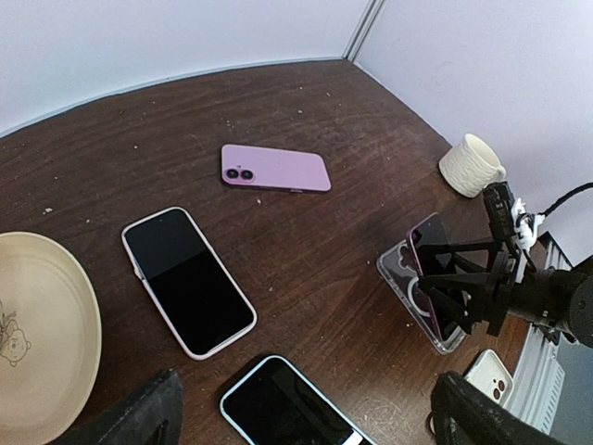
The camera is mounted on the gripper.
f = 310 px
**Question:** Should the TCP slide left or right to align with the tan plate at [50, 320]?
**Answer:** Left.

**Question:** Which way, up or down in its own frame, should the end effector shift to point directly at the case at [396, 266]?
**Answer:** Down.

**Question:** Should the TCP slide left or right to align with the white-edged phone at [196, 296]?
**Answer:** Left.

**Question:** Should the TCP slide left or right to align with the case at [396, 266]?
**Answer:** Right.

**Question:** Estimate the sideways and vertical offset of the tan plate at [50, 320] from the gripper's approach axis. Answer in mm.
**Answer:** Left: 230 millimeters; down: 71 millimeters.

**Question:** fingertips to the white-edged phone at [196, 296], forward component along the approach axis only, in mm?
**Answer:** 158 millimeters.

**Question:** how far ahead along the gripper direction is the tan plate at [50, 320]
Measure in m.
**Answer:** 0.092 meters.

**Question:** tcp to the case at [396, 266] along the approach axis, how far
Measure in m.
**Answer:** 0.273 meters.

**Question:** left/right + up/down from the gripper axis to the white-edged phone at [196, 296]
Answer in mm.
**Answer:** Left: 101 millimeters; down: 78 millimeters.

